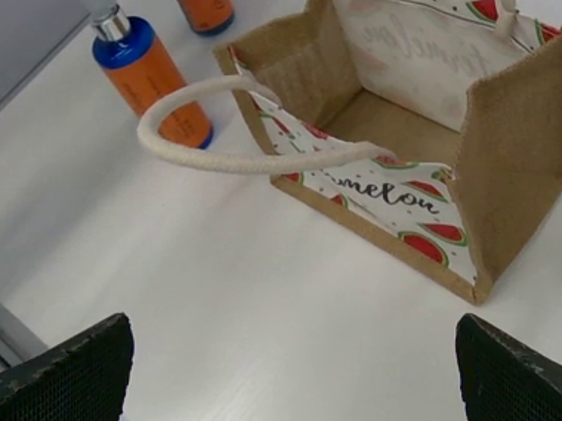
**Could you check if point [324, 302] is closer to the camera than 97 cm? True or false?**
true

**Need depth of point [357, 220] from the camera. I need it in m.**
roughly 0.466 m

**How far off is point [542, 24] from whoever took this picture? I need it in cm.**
roughly 33.3 cm

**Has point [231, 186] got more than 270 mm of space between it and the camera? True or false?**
true

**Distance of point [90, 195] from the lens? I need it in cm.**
roughly 60.4 cm

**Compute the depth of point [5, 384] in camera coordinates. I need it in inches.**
roughly 3.8 in

